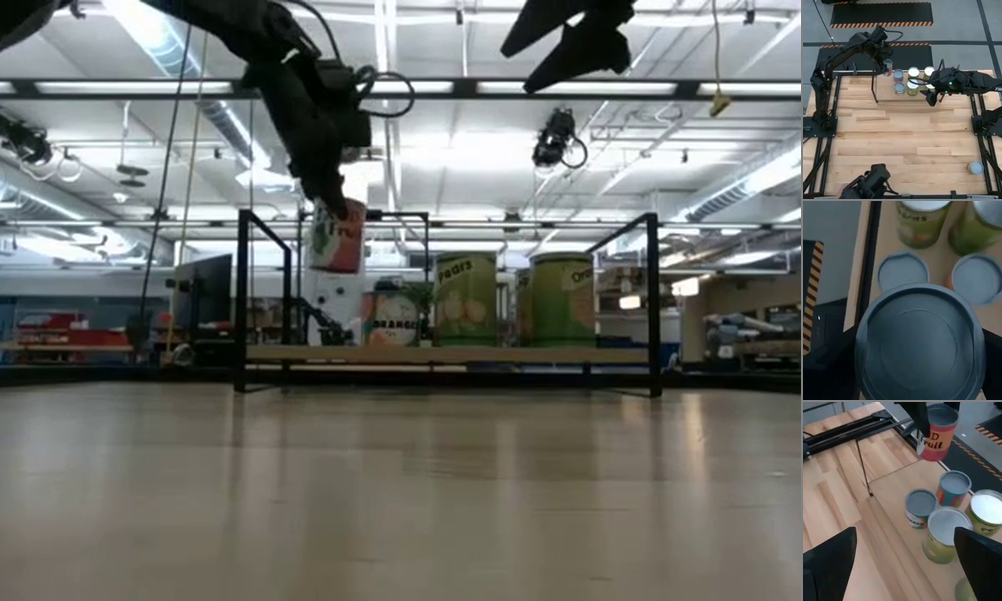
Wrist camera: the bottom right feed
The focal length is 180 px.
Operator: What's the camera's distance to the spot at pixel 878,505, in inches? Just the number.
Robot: 18.8
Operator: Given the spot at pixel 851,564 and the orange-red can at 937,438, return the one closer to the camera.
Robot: spot at pixel 851,564
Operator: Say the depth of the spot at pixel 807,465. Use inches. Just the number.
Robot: 22.1
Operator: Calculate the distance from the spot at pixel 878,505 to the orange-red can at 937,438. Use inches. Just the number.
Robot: 9.2
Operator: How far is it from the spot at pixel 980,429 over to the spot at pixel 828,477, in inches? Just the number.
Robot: 79.6
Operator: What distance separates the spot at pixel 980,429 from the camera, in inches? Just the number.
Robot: 81.4
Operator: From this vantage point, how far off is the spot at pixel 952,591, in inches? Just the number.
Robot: 12.7
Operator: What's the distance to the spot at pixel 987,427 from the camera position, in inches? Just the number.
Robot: 82.3
